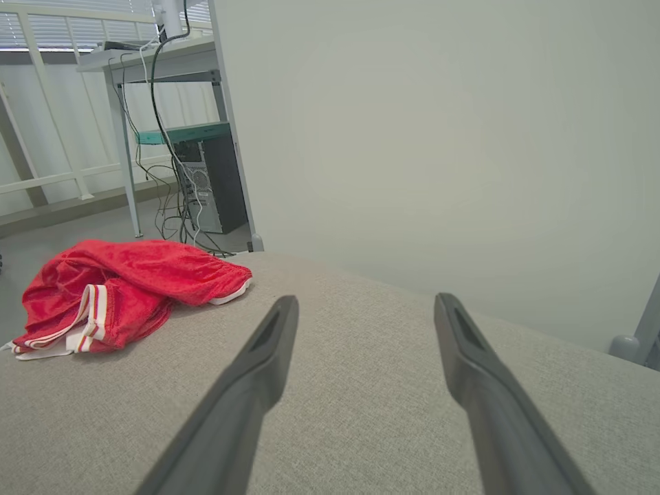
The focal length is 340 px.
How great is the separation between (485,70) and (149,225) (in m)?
2.010

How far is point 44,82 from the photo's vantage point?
2082 mm

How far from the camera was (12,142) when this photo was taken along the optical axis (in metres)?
2.074

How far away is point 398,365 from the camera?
0.314 m

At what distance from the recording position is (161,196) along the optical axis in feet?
8.738

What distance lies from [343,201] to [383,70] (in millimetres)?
286

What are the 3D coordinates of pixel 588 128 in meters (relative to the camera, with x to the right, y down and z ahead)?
(0.380, -0.177, 0.473)

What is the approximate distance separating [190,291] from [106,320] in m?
0.089

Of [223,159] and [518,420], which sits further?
[223,159]

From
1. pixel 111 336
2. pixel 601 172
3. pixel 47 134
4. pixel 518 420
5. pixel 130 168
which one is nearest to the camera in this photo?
pixel 518 420

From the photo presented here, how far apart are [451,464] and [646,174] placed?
1.648ft

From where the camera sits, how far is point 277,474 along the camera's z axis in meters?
0.227

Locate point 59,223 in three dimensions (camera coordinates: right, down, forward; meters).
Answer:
(-1.695, -0.149, 2.267)

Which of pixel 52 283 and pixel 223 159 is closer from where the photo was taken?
pixel 52 283

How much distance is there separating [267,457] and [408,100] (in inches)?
24.25

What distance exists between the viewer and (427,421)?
0.826 feet

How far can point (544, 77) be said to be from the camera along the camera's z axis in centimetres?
49.2

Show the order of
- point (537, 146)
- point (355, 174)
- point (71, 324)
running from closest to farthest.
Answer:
point (71, 324), point (537, 146), point (355, 174)

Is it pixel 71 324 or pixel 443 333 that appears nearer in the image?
pixel 443 333

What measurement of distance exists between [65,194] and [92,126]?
468 millimetres

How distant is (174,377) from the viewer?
33.1 cm

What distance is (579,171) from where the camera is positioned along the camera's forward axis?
0.495 meters

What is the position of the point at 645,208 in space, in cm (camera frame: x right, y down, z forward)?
(46.2, -5.9, 45.2)
